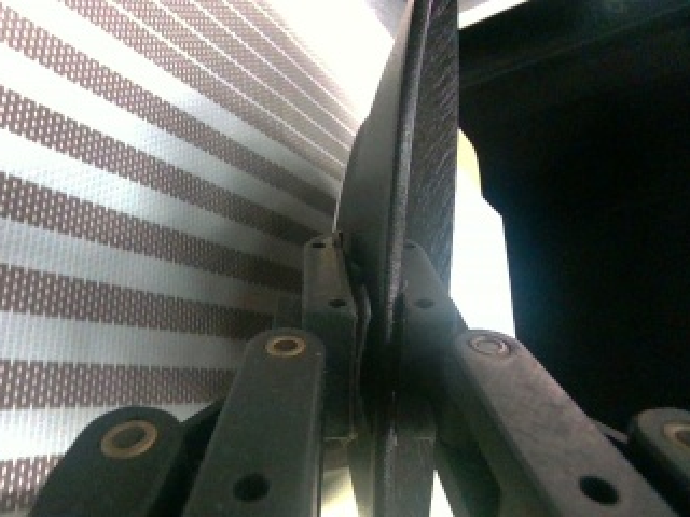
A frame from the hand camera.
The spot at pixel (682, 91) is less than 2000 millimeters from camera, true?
yes
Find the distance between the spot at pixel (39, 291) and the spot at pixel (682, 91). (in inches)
approximately 54.7 inches
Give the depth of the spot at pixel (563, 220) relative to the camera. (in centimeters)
approximately 118.6 centimeters
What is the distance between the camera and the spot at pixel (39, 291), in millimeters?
approximately 113 millimeters
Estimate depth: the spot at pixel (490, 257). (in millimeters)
approximately 520 millimeters
